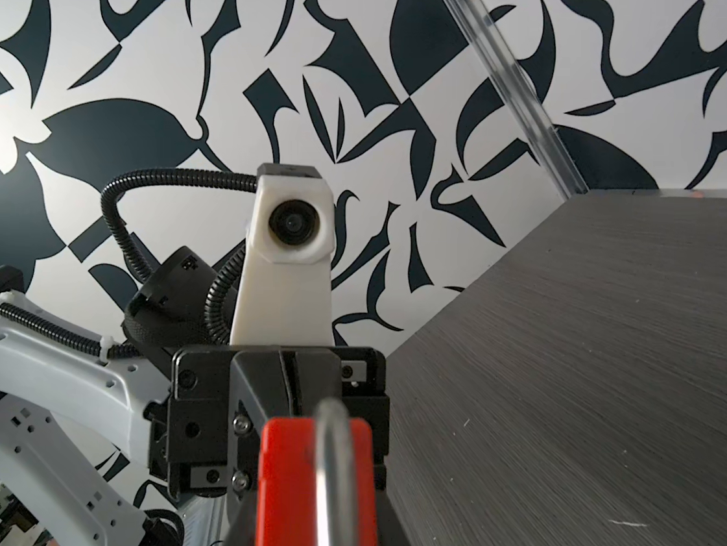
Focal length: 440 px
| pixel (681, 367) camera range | 15.9 in |
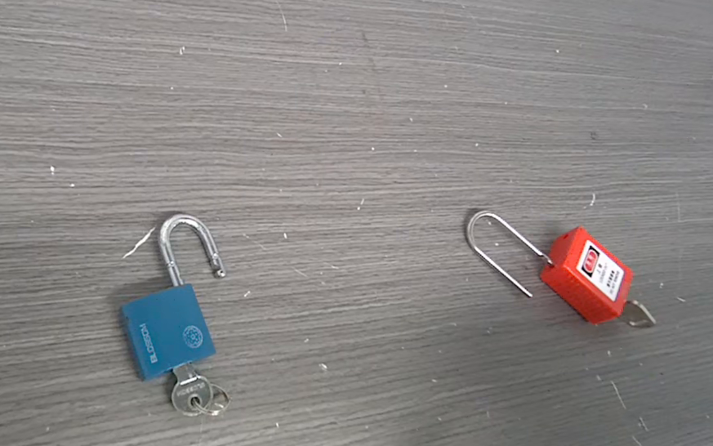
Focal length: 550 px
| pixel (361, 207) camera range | 13.8 in |
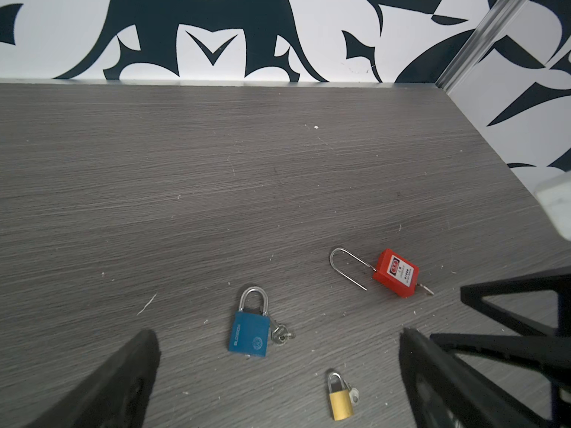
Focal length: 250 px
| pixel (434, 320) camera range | 12.8 in |
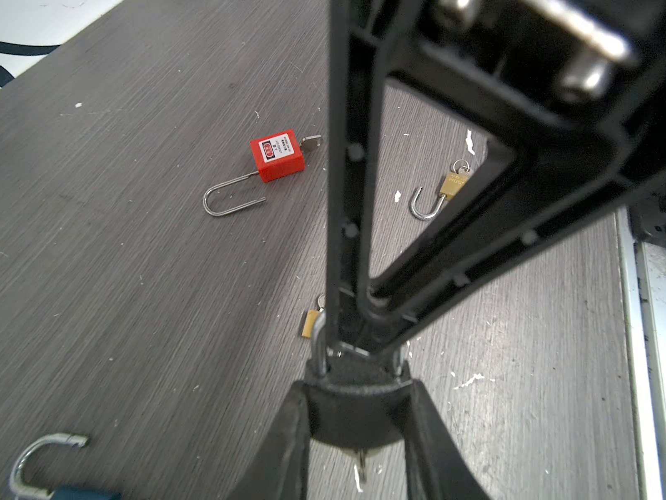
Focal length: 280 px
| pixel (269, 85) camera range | 14.0 in |
